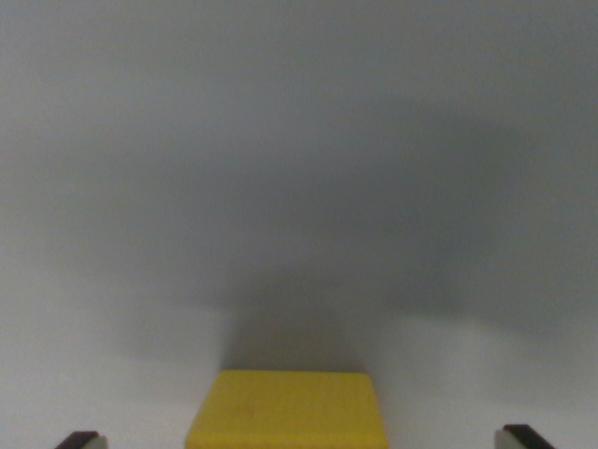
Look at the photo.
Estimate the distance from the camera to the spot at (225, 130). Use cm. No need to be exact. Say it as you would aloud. sixteen centimetres
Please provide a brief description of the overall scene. The photograph shows a smooth, plain grey surface with soft, blurred shadows across it. A yellow block-shaped object is partly visible at the bottom edge, between two dark tips that appear near the lower left and lower right corners.
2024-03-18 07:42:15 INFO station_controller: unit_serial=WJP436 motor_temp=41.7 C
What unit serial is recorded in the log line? WJP436
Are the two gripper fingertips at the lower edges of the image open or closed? Open, spread apart
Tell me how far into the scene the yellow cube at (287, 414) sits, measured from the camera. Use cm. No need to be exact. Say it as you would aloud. fourteen centimetres
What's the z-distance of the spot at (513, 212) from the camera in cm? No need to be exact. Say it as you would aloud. sixteen centimetres
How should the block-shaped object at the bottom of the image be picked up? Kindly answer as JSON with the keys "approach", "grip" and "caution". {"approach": "centre the gripper over the object with one jaw on either side", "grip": "close evenly on two opposite sides", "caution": "part of the object is out of view, so confirm its full shape first"}
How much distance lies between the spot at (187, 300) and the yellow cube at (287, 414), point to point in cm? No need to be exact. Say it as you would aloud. five centimetres
